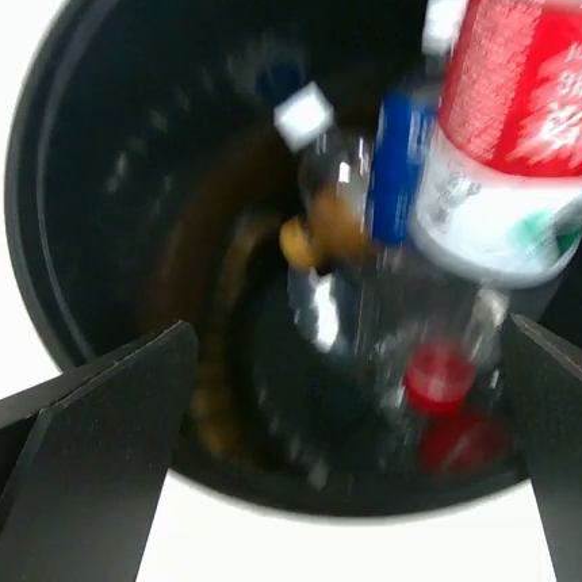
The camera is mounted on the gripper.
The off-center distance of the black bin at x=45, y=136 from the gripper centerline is 9.9 centimetres to the left.
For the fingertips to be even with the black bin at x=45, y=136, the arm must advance 6.2 centimetres.
